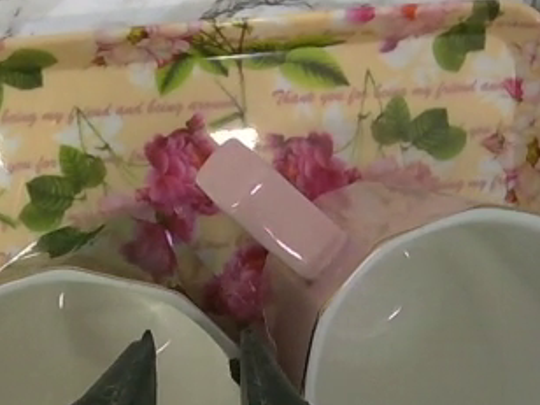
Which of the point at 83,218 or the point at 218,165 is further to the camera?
the point at 83,218

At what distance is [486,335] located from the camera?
0.659 ft

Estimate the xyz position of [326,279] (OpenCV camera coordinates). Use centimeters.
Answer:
(1.3, 1.8, 15.8)

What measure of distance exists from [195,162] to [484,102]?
0.11 metres

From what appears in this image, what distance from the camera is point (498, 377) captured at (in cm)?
19.4

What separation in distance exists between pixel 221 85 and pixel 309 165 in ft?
0.14

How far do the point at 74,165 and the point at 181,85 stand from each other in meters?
0.05

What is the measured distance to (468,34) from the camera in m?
0.27

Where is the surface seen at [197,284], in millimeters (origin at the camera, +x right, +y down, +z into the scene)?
(-28, 32, 262)

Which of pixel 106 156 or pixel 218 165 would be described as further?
pixel 106 156

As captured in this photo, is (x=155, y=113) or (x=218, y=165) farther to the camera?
(x=155, y=113)

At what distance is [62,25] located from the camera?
24.6 cm

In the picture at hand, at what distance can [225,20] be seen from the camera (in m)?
0.25

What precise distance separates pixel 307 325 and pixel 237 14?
0.14m

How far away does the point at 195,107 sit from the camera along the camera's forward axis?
0.831 ft

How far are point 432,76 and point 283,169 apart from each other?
65 mm

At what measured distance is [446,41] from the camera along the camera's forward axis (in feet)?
0.87

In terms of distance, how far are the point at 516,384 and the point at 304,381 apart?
71mm

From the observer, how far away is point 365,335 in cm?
24.1

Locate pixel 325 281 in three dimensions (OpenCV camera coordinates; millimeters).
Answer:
(13, 18, 159)

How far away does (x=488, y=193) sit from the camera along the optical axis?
275 mm
